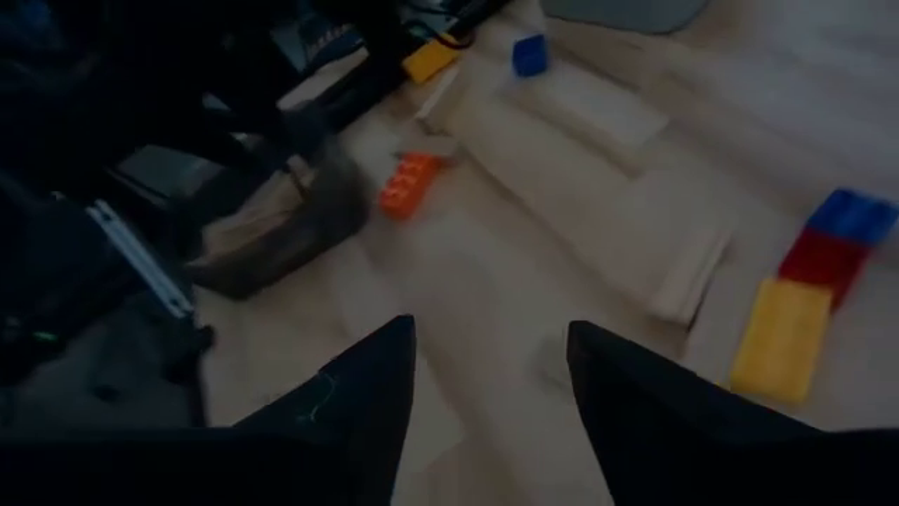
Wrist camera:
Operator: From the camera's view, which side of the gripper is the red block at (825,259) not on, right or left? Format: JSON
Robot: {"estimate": "left"}
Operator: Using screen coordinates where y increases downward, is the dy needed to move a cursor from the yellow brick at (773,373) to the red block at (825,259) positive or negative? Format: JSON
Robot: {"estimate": "negative"}
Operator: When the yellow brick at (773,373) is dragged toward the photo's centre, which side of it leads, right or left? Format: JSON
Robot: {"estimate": "left"}
